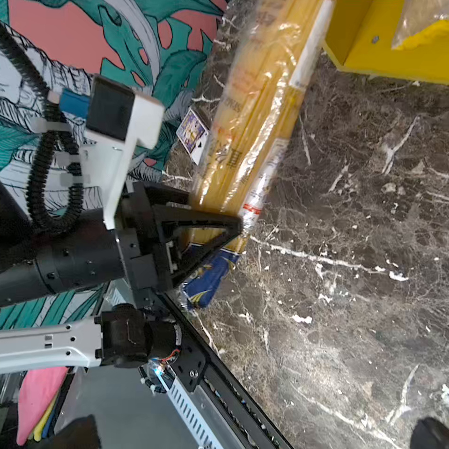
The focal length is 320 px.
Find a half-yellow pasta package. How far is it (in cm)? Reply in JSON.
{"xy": [278, 51], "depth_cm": 21.0}
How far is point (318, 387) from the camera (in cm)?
40.3
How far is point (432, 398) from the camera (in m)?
0.324
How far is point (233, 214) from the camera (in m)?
0.280
